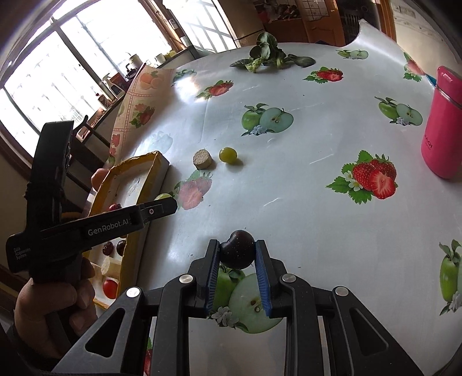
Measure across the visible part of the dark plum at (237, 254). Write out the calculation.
True size ≈ 2.8 cm
Endpoints: (237, 230), (238, 269)
Size in the image = √((238 - 237)² + (269 - 230)²) = 39 px
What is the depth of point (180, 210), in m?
0.259
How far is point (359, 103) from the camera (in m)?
0.217
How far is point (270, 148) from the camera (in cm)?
25.0
